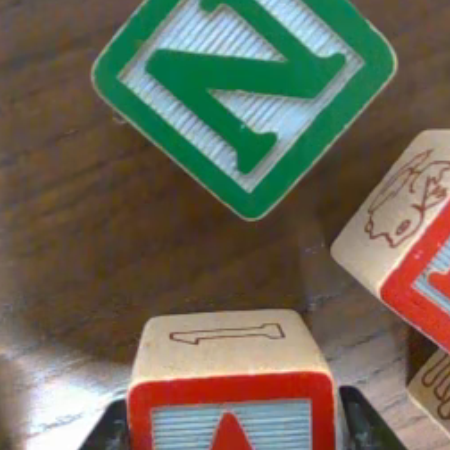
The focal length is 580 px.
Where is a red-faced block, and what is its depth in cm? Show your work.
Pixel: (233, 383)
Edges: (132, 440), (333, 426)
Apparent span = sqrt((333 - 132)^2 + (440 - 426)^2) = 201 px
Physical span ≈ 2.9 cm
Depth = focal length * physical span / apparent span = 580 * 2.9 / 201 = 8.4 cm
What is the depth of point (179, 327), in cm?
10.4
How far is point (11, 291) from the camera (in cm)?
10.8
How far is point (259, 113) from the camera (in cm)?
7.5
